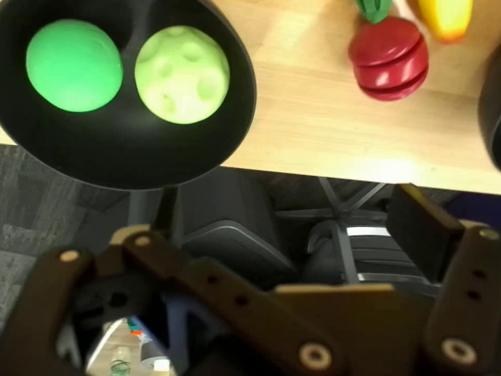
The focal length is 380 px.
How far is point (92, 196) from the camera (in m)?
1.719
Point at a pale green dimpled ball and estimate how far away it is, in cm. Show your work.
Pixel: (181, 69)
Endpoints: (182, 26), (182, 124)
Span in the image = 124 - 26 = 98 px
Actual span ~ 6.1 cm
Distance = focal length * actual span / span in the image = 380 * 6.1 / 98 = 23.7 cm
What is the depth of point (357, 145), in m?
0.380
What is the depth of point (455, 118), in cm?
36.2
